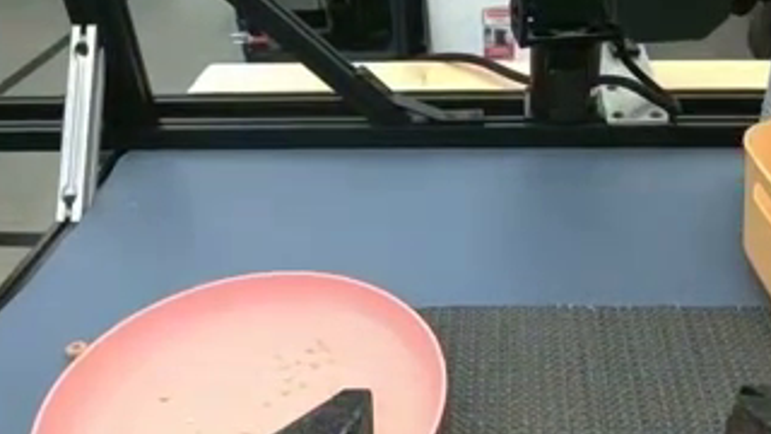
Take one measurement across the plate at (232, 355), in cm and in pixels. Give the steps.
True size ~ 19.0 cm
Opposite edges: (35, 426), (444, 376)
Size in the image = sqrt((444 - 35)**2 + (426 - 376)**2) = 412 px
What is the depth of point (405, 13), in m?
2.59
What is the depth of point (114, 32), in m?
0.58
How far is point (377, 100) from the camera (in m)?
0.61
